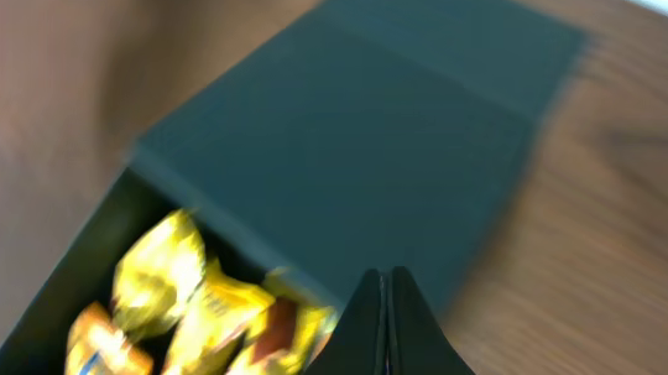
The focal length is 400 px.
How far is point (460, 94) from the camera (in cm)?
28.8
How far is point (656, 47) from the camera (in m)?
0.28
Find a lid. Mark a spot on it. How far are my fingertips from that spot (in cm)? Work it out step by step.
Where the fingertips would meet: at (380, 298), depth ≈ 9.5 cm
Lid: at (344, 152), depth ≈ 24.8 cm
Forward = object depth − fingertip depth = 24.8 − 9.5 = 15.3 cm
Right of the fingertips ≈ -2.2 cm
Down from the fingertips ≈ -3.3 cm
Distance = √(forward² + right² + down²) = √(15.3² + (-2.2)² + (-3.3)²) = 15.8 cm
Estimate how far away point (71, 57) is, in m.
0.36
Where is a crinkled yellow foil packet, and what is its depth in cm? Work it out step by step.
Location: (157, 280)
Opposite edges: (117, 325), (199, 235)
Size in pixels = √((199 − 117)² + (325 − 235)²) = 122 px
Actual size ≈ 8.0 cm
Distance from the camera = focal length × actual size / size in pixels = 400 × 8.0 / 122 = 26.2 cm
